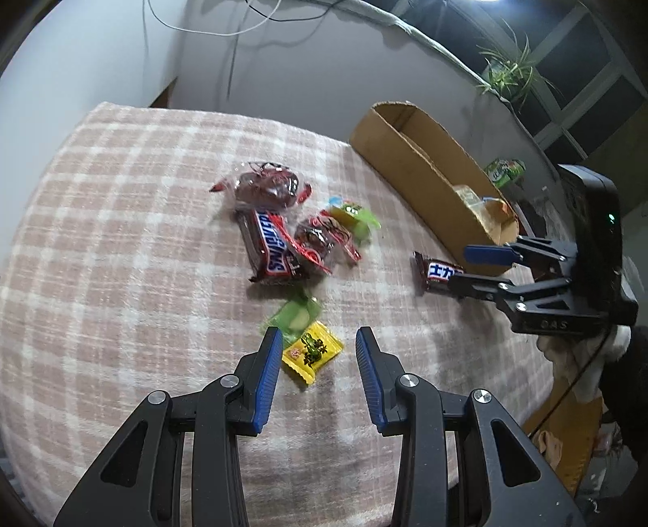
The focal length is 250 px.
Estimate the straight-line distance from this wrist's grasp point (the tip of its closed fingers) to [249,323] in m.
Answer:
0.05

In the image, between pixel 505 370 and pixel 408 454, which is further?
pixel 505 370

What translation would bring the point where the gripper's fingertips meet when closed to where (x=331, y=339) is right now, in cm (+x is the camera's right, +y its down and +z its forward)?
(0.9, 1.5, 4.3)

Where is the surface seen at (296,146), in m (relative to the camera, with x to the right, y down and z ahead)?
(-0.025, -0.134, 0.249)

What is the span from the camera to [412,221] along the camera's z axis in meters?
0.27

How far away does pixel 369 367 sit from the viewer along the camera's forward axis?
89 millimetres

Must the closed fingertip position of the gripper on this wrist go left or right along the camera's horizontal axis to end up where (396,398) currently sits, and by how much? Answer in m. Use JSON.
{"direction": "right", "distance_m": 0.026}

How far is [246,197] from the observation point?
0.17 m

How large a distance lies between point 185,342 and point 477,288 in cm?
20.7

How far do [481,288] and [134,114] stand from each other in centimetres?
38.1

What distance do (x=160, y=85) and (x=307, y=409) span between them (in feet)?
2.12

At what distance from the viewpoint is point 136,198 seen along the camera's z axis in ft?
0.51

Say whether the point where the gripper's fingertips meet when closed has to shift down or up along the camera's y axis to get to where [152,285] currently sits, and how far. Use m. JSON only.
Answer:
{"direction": "up", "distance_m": 0.024}

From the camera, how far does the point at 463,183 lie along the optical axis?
1.153 feet

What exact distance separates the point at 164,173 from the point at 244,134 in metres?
0.10

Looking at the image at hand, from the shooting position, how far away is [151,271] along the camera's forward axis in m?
0.14

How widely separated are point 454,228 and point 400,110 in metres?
0.21

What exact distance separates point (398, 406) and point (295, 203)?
13.9cm

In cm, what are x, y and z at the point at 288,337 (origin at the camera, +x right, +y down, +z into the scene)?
(-2.1, 4.5, 16.0)

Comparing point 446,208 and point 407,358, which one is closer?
point 407,358

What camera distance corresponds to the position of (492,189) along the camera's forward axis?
1.057 feet

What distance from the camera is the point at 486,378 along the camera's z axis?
222 mm

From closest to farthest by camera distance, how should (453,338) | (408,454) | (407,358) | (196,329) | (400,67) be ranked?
(408,454) < (196,329) < (407,358) < (453,338) < (400,67)

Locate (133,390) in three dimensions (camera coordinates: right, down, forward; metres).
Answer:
(-0.113, 0.074, 0.107)

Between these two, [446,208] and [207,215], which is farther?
[446,208]

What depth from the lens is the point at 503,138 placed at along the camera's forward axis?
63.3 centimetres

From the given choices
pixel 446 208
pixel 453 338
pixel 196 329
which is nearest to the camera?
pixel 196 329
